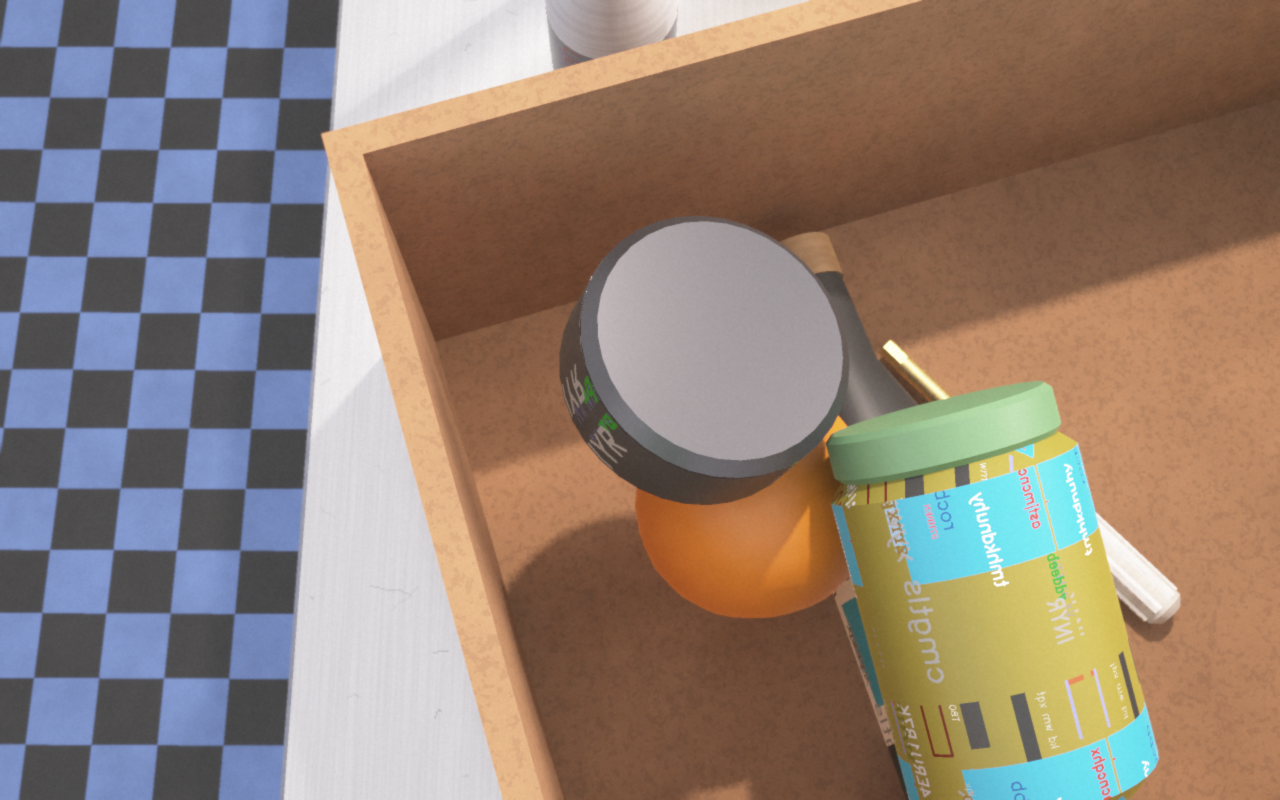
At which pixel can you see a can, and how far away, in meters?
(703, 360), 0.429 meters

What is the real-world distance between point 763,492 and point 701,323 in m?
0.062

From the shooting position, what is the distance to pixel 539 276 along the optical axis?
569 millimetres

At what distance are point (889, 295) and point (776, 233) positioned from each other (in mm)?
54

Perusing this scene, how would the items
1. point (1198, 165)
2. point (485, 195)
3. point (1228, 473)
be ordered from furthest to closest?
point (1198, 165) > point (1228, 473) > point (485, 195)

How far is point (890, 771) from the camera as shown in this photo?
549 millimetres

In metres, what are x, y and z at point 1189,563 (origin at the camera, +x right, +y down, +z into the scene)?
(0.215, 0.064, 0.573)

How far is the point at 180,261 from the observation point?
1.412 meters

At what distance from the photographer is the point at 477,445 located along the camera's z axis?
1.924ft

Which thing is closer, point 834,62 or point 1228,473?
point 834,62

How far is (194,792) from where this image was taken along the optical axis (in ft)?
4.143

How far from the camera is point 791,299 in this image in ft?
1.462

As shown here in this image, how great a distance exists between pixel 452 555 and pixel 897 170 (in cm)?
26.9

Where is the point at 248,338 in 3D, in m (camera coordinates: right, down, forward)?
(-0.371, -0.058, 1.388)

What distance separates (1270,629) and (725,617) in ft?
0.690

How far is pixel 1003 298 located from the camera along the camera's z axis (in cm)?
60.6

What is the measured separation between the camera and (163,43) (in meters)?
1.483

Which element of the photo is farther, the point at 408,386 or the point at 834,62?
the point at 834,62
